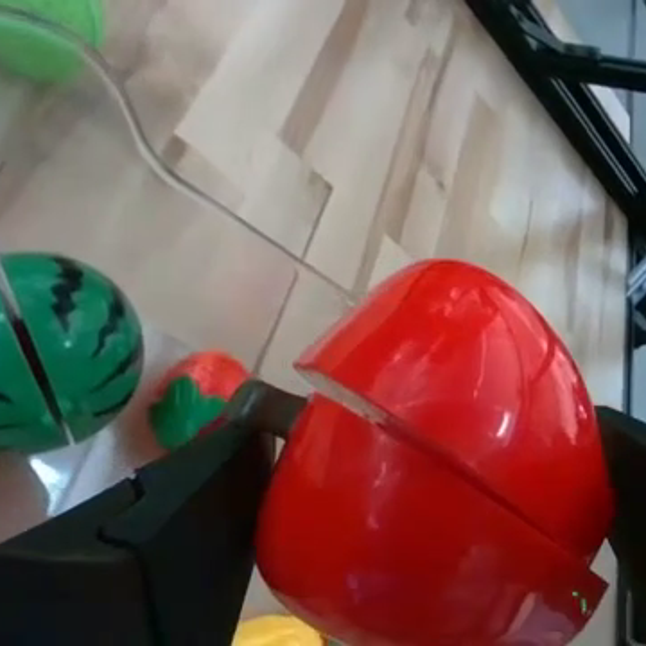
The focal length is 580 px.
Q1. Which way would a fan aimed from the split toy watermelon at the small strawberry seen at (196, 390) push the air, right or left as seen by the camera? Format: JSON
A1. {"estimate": "right"}

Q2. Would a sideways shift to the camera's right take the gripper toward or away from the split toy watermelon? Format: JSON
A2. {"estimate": "away from"}

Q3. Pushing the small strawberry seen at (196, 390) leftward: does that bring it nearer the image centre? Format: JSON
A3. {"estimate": "no"}

